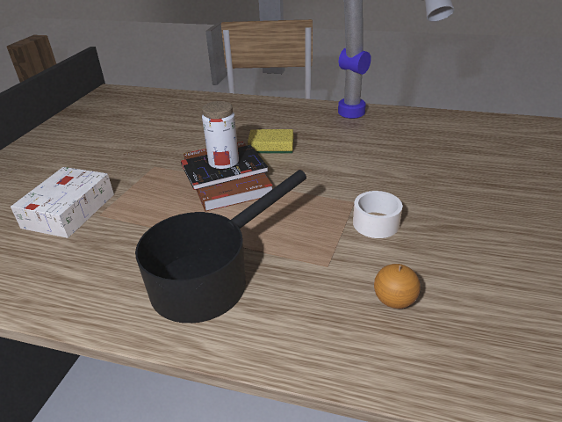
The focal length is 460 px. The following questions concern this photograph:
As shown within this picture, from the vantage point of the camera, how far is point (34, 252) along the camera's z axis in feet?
2.869

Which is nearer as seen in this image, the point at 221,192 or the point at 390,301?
the point at 390,301

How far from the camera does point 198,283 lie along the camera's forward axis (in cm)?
67.4

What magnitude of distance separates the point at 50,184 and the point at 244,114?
586 mm

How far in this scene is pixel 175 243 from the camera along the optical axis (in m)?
0.821

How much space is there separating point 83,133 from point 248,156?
0.534 metres

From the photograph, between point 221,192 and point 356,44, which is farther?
point 356,44

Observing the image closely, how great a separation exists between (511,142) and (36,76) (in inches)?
51.58

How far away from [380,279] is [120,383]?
121.0 centimetres

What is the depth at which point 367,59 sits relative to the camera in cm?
122.8

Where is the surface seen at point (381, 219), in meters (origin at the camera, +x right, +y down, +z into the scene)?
(0.186, 0.015, 0.849)

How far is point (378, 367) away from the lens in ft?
2.122

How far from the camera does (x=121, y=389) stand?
1550 mm

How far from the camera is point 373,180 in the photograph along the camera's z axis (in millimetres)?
1040

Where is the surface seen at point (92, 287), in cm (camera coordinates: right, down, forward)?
(-32.6, 13.3, 79.3)

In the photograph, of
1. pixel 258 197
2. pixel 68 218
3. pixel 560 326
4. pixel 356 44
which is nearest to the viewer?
pixel 560 326

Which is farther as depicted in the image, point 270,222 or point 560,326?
point 270,222

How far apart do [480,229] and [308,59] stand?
1.516 metres

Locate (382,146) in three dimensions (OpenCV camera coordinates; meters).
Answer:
(0.259, -0.165, 1.168)

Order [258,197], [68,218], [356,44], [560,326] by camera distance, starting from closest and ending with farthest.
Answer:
1. [560,326]
2. [68,218]
3. [258,197]
4. [356,44]

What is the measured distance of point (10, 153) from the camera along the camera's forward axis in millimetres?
1203

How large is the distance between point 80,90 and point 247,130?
0.625 metres

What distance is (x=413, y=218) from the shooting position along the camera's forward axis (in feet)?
3.025
